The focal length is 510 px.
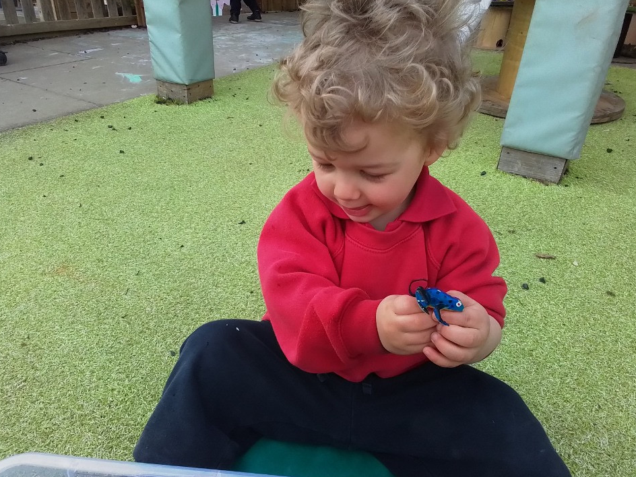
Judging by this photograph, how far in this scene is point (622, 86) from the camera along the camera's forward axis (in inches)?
133

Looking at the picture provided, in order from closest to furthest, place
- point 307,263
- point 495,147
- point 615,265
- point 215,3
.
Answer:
point 307,263
point 615,265
point 495,147
point 215,3

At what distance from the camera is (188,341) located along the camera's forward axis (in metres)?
0.87

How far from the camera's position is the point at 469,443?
758 millimetres

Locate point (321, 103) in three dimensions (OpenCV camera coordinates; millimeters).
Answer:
(4, -174, 656)

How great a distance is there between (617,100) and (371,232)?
2.75 metres

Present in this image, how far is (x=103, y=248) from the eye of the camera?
60.6 inches

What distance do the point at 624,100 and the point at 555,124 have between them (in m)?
1.52

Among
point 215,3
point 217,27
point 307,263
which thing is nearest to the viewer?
point 307,263

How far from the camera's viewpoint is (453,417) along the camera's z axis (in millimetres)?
771

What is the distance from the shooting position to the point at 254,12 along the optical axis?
6.24 meters

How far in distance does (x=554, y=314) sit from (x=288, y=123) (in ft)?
2.98

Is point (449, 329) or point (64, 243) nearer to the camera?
point (449, 329)

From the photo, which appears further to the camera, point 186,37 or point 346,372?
point 186,37

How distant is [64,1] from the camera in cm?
483

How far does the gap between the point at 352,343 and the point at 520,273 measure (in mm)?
945

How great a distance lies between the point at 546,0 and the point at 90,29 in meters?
4.58

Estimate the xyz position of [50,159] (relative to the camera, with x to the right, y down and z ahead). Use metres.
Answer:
(-1.11, -0.33, 2.11)

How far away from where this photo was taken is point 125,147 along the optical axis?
2.25 m

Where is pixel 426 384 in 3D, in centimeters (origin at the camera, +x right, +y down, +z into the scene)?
(17, 23, 81)

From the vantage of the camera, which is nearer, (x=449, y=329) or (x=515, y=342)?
(x=449, y=329)

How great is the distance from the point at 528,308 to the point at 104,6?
5358mm

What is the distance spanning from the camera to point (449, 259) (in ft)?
2.63
